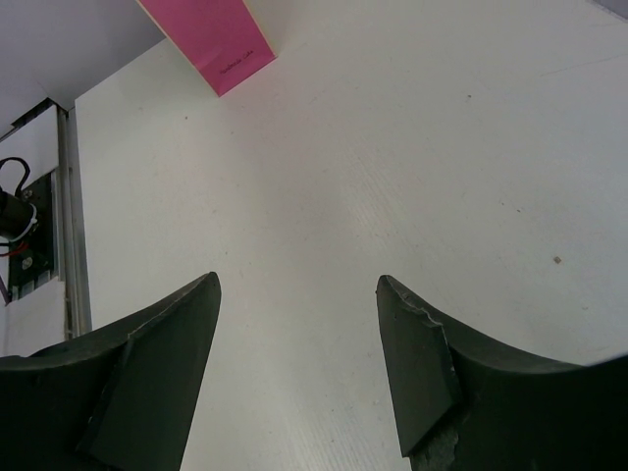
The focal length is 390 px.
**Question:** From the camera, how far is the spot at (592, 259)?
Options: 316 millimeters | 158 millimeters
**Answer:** 316 millimeters

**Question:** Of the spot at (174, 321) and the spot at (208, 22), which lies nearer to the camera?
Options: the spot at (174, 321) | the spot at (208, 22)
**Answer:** the spot at (174, 321)

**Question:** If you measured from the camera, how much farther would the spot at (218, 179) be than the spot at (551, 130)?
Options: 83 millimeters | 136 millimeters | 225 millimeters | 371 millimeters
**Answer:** 136 millimeters

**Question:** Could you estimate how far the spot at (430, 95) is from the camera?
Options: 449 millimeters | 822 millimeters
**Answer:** 449 millimeters

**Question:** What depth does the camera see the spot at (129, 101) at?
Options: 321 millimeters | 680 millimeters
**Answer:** 680 millimeters

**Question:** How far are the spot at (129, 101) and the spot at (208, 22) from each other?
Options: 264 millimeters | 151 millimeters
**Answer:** 264 millimeters

